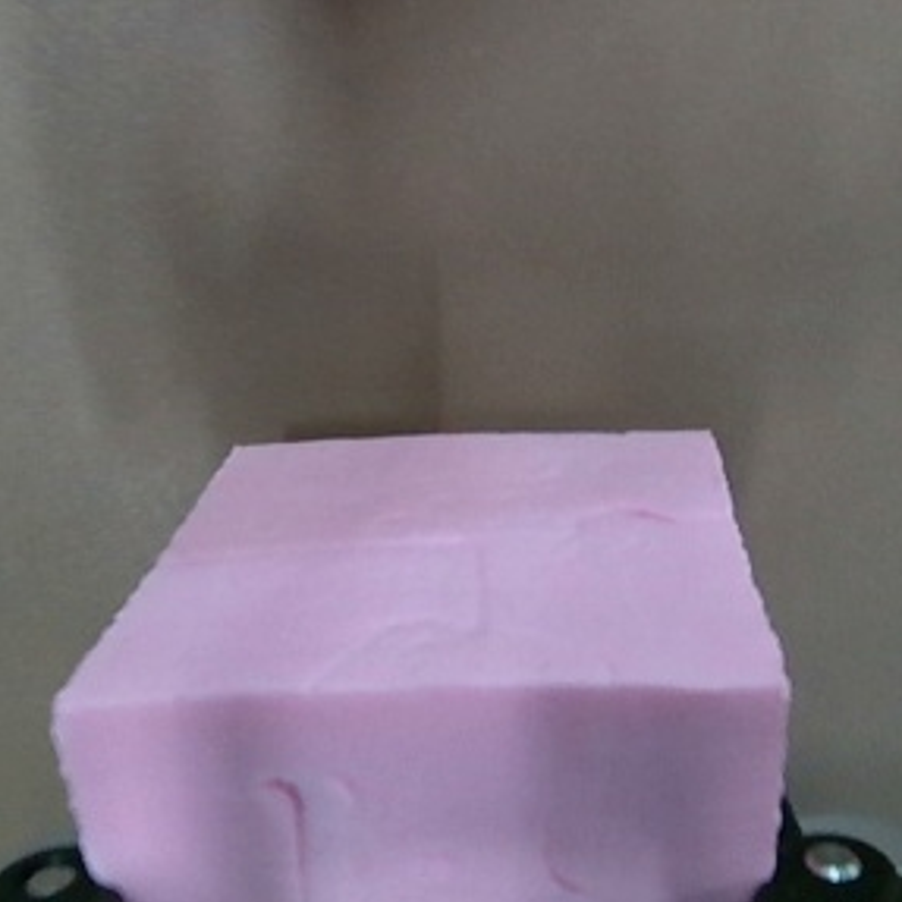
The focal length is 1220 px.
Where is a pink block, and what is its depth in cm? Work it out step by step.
Position in the image: (419, 740)
Opposite edges: (58, 743), (784, 743)
Size in pixels = 784 - 58 = 726 px
Real size ≈ 6.1 cm
Depth = focal length · real size / size in pixels = 1220 · 6.1 / 726 = 10.3 cm
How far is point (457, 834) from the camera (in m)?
0.10
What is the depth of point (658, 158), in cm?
17.2
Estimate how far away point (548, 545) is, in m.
0.12
